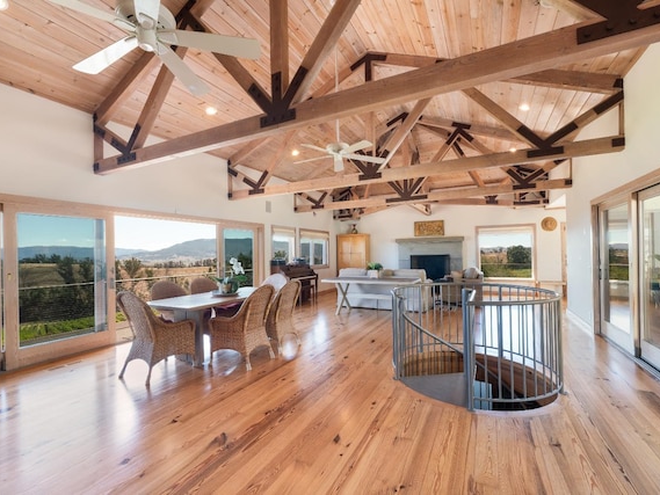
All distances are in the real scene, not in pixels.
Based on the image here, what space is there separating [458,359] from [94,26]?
5.60 m

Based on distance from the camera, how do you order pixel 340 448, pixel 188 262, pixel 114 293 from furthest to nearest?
pixel 188 262
pixel 114 293
pixel 340 448

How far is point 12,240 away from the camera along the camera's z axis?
3.67 m

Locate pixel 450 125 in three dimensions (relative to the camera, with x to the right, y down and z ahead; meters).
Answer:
(2.32, -2.34, 6.12)

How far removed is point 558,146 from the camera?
4.08m

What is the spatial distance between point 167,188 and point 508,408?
592 cm

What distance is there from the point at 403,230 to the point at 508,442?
932cm

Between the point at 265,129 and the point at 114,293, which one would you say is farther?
the point at 114,293

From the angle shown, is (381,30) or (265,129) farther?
(381,30)

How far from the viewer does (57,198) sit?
13.3 ft

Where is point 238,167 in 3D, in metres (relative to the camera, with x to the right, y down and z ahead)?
(-1.96, -1.72, 6.86)

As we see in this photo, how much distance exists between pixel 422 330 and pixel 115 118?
5.09m

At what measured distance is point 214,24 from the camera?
364 cm

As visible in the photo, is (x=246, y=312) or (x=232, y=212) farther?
(x=232, y=212)

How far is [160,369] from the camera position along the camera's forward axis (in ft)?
11.8

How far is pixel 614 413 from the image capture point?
245 centimetres

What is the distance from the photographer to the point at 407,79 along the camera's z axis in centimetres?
247

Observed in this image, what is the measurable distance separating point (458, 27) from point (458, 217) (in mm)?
7736

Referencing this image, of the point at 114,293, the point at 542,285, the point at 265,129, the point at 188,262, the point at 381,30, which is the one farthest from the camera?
the point at 542,285

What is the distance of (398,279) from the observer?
21.1 ft

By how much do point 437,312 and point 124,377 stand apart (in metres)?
5.49

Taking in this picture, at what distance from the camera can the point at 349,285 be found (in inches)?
280

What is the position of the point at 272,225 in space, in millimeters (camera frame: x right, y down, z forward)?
(-1444, -549, 7980)
